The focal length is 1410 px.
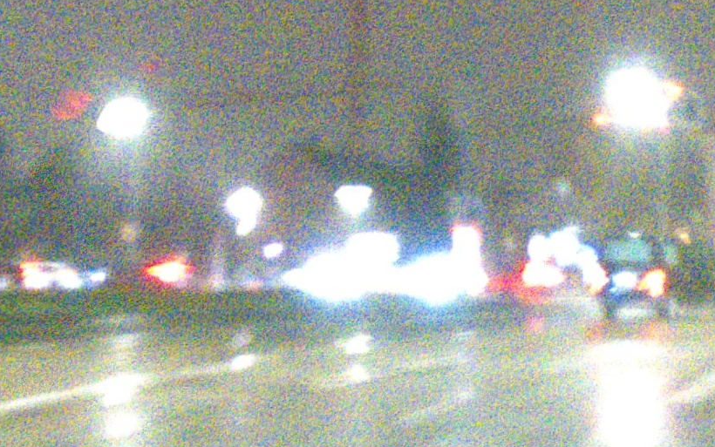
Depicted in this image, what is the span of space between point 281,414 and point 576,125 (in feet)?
110

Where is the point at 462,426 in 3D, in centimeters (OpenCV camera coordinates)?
(94, 173, 1252)

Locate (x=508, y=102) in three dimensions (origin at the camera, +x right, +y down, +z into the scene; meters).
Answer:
(4.90, -3.76, 45.62)

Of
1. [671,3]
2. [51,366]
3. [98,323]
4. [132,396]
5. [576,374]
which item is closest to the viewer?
[132,396]

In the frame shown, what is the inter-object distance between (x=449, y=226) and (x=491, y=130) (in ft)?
10.7

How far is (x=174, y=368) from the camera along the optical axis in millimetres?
18151

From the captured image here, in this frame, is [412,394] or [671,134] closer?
[412,394]

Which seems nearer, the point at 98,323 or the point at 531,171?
the point at 98,323

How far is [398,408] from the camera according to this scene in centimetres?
1400

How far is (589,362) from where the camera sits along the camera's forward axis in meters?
19.5

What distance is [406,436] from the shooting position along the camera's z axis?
11.9 m

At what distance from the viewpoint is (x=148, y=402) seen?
1442 cm

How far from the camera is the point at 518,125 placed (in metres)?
45.5

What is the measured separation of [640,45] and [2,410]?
3454cm

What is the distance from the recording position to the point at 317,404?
46.5ft

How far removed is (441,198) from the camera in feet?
149

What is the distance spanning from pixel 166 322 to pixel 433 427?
52.7ft

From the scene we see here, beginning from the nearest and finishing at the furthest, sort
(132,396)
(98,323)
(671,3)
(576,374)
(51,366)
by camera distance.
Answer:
1. (132,396)
2. (576,374)
3. (51,366)
4. (98,323)
5. (671,3)

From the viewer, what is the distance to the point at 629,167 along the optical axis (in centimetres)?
4544

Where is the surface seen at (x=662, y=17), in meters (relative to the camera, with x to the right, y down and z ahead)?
(9.82, -6.33, 44.89)

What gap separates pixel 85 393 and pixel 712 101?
3346cm

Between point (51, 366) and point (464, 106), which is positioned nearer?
point (51, 366)

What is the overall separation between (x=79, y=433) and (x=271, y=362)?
268 inches
